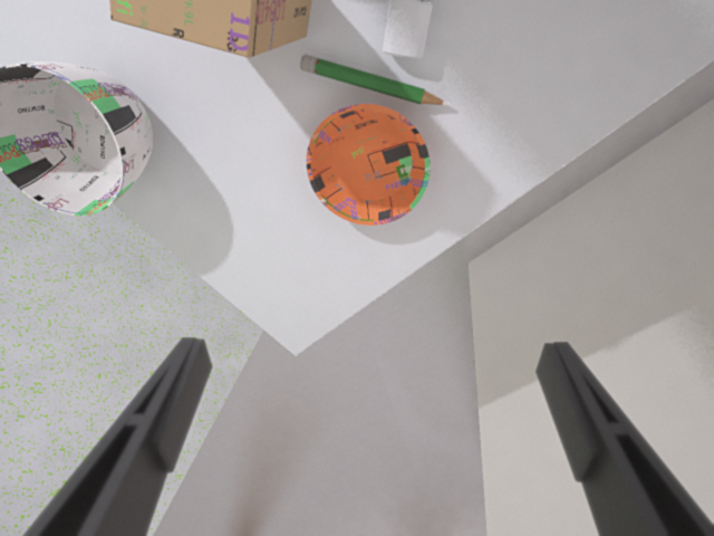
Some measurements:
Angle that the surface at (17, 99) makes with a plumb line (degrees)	11
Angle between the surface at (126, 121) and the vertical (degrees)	8
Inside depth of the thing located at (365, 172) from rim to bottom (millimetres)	16
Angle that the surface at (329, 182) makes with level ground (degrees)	53
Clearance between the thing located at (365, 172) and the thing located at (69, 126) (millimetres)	121
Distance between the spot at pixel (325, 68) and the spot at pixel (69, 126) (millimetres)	220
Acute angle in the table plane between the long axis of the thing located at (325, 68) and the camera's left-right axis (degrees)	13
